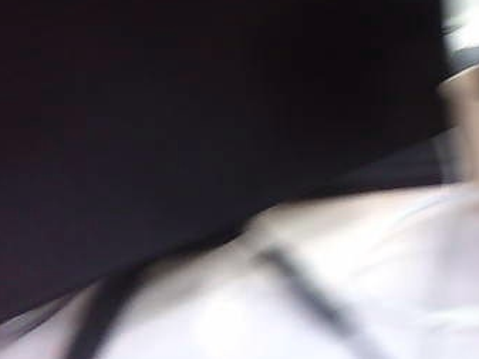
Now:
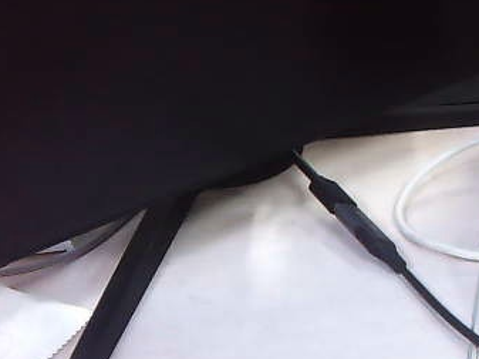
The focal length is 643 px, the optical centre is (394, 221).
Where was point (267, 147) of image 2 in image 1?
[218, 217]
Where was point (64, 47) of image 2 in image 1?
[13, 128]
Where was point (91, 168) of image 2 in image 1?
[38, 245]
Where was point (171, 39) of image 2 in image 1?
[121, 117]
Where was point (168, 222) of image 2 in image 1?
[116, 295]
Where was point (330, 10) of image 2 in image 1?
[278, 86]
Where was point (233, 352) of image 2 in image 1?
out of view
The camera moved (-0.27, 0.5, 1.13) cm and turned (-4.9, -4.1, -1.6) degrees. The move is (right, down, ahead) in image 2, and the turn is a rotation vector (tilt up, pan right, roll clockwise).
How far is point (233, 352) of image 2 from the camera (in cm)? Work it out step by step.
In image 1: out of view, so can't triangulate
Depth ≈ 31.4 cm
